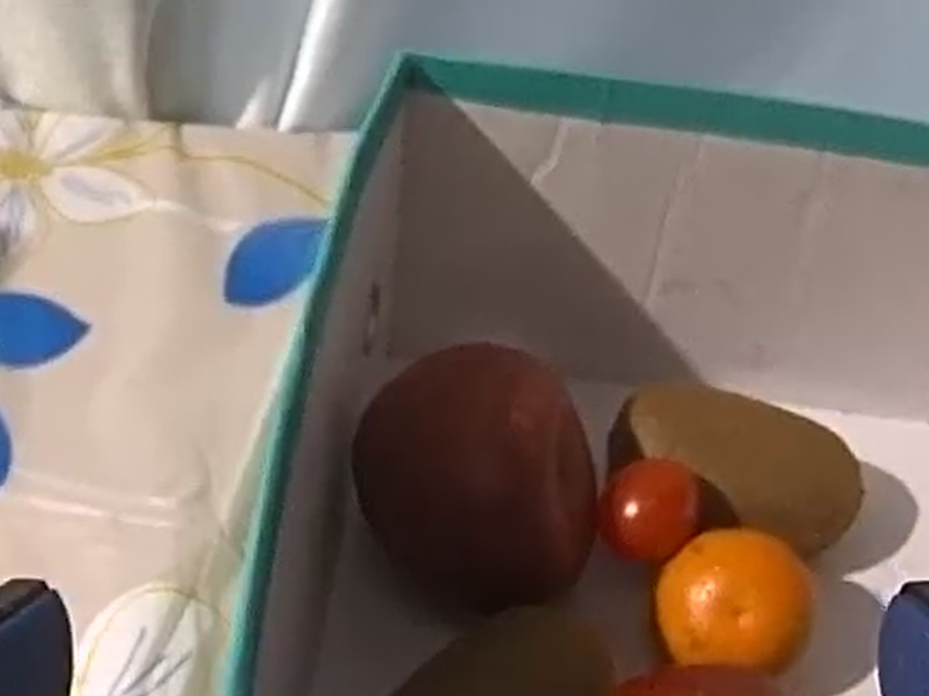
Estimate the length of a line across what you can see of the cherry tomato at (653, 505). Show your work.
Actual size: about 2.8 cm
Opposite edges: (607, 547), (691, 472)
Size in pixels = sqrt((691 - 607)^2 + (547 - 472)^2) = 113 px
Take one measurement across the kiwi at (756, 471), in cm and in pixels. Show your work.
Actual size: about 7.1 cm
Opposite edges: (611, 426), (860, 503)
Size in pixels = sqrt((860 - 611)^2 + (503 - 426)^2) = 261 px
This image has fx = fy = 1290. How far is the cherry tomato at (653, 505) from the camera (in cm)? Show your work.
Distance from the camera = focal length * actual size / size in pixels = 1290 * 2.8 / 113 = 32.0 cm
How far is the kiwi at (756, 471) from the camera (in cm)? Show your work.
Distance from the camera = focal length * actual size / size in pixels = 1290 * 7.1 / 261 = 35.1 cm
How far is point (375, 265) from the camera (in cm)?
33.5
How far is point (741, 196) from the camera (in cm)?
34.5
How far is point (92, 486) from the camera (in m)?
0.345
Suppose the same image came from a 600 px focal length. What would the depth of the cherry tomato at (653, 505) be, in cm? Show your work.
Distance from the camera = focal length * actual size / size in pixels = 600 * 2.8 / 113 = 14.9 cm
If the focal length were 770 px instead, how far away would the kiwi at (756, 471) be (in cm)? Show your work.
Distance from the camera = focal length * actual size / size in pixels = 770 * 7.1 / 261 = 20.9 cm
